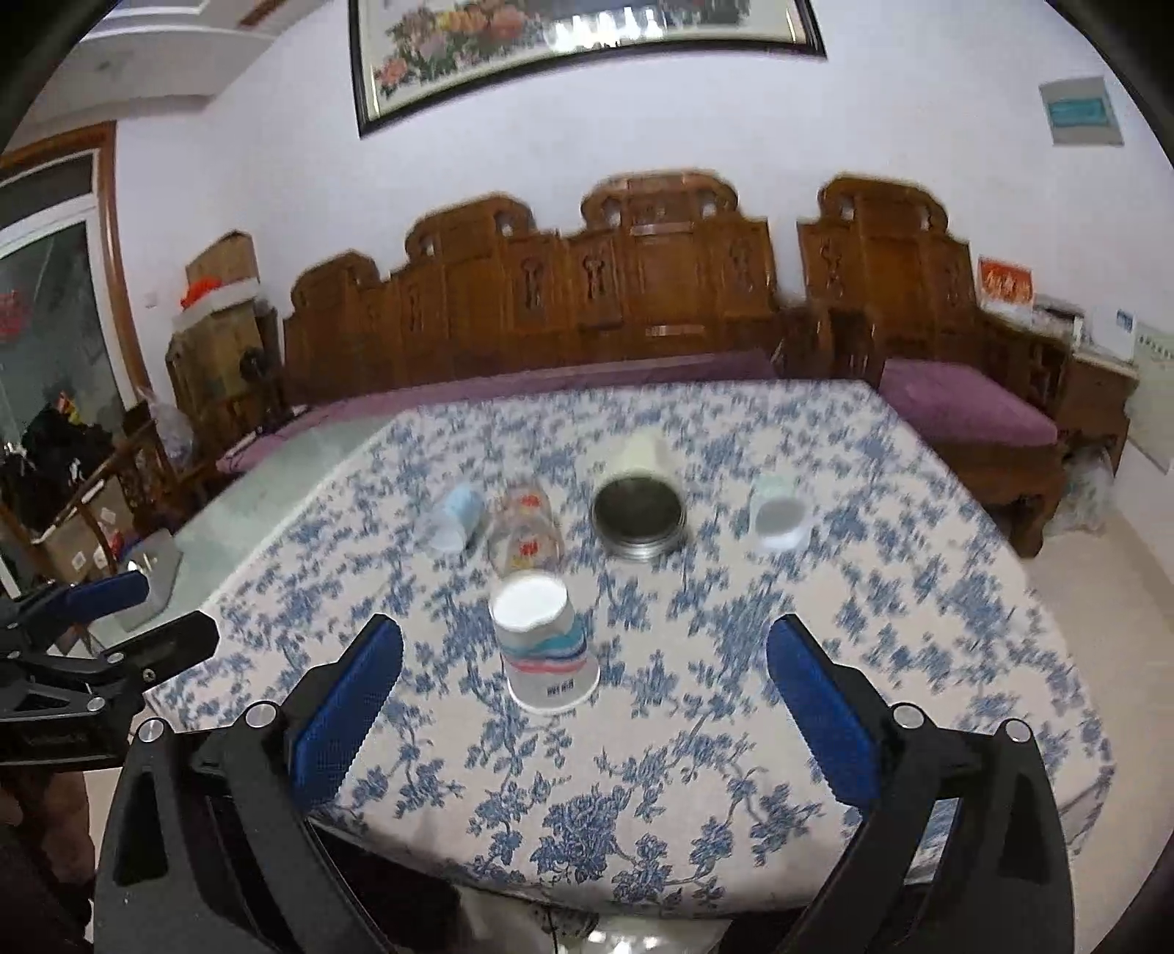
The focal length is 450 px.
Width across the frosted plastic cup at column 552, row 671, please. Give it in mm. about 56 millimetres
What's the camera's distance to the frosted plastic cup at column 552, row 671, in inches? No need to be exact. about 11 inches
